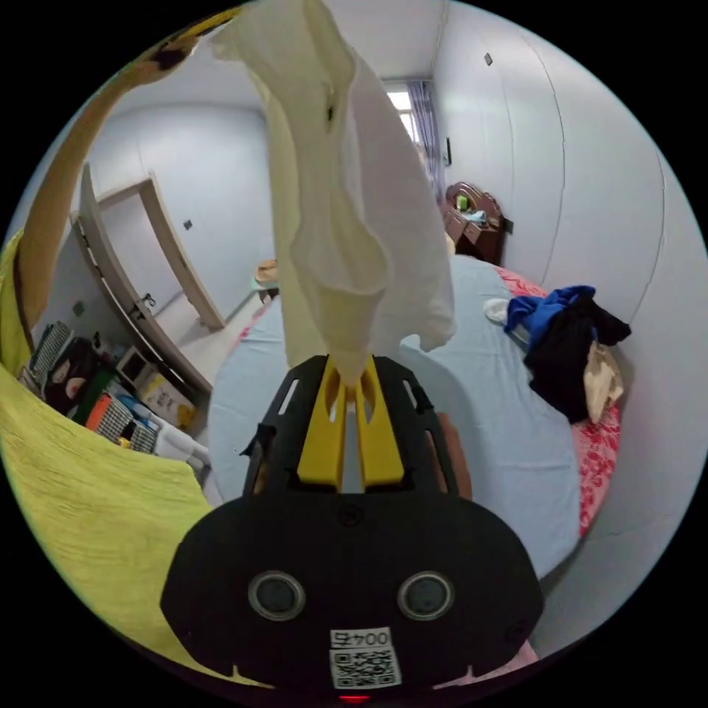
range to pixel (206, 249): 3.24 metres
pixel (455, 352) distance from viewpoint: 0.92 metres
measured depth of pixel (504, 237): 1.80 metres
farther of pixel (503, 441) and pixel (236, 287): pixel (236, 287)
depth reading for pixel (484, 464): 0.60 metres
